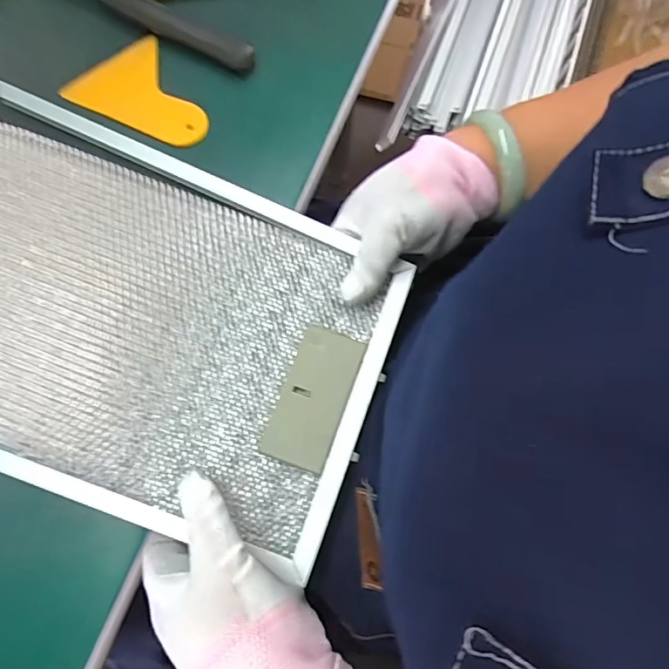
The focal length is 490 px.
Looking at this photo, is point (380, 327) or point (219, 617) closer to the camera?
point (219, 617)

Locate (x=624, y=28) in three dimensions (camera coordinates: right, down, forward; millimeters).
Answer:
(516, -546, 891)

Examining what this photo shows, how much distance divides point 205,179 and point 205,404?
6.09 inches

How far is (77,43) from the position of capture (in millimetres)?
398

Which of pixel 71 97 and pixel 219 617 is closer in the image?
pixel 219 617

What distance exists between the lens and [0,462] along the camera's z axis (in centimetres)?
28.7

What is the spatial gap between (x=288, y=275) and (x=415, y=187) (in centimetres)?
10.0

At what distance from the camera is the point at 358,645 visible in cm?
30.7

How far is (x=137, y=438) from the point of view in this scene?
299 mm

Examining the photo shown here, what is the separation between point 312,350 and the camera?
31.2 centimetres

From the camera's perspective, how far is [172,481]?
0.29m

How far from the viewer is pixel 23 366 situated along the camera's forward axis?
0.31m

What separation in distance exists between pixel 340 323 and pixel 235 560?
0.15m

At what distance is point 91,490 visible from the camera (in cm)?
28.5

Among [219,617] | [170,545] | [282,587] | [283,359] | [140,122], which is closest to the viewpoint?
[219,617]

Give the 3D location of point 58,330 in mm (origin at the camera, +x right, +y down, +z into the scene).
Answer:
(-175, -2, 310)

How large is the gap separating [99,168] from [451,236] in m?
0.24

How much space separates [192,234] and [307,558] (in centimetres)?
21.7

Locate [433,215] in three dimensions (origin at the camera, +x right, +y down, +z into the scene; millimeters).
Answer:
(60, -72, 301)

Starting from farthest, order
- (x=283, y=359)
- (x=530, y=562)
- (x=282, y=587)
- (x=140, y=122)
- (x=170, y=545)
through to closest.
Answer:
(x=140, y=122) → (x=283, y=359) → (x=170, y=545) → (x=282, y=587) → (x=530, y=562)

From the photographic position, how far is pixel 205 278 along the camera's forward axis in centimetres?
32.5

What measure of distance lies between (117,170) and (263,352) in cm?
15.8
